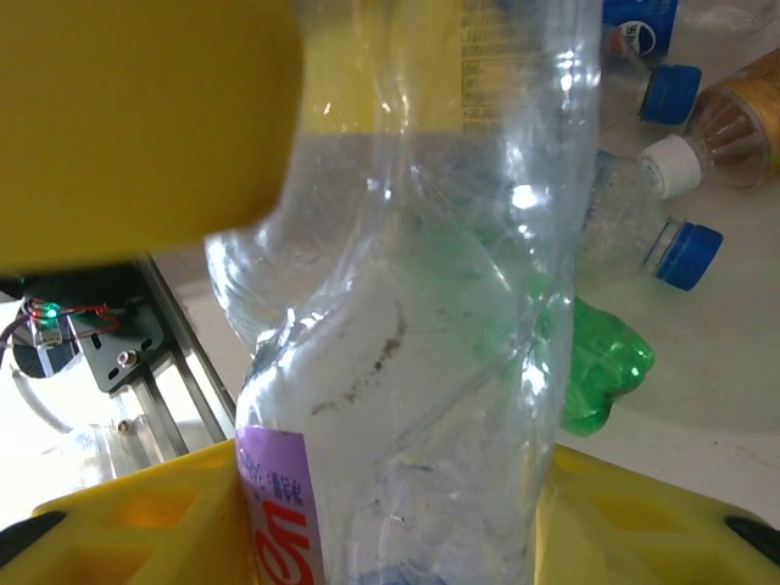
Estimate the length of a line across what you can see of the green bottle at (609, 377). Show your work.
Physical size ≈ 5.1 cm
Endpoints: (604, 425), (616, 317)
Apparent size = √((616 - 604)² + (425 - 317)²) = 109 px
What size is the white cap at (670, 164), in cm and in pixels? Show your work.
Physical size ≈ 2.9 cm
Endpoints: (659, 142), (684, 192)
Apparent size = √((684 - 659)² + (192 - 142)²) = 56 px
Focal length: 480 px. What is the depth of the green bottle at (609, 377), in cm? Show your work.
Depth = focal length × physical size / apparent size = 480 × 5.1 / 109 = 22.5 cm
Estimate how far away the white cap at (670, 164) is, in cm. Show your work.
Depth = focal length × physical size / apparent size = 480 × 2.9 / 56 = 24.9 cm
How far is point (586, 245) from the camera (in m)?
0.241
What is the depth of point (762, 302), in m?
0.248
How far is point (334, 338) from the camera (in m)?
0.068
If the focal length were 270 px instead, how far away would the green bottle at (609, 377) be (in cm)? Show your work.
Depth = focal length × physical size / apparent size = 270 × 5.1 / 109 = 12.6 cm
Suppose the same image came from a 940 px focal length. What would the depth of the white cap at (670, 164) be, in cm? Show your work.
Depth = focal length × physical size / apparent size = 940 × 2.9 / 56 = 48.7 cm
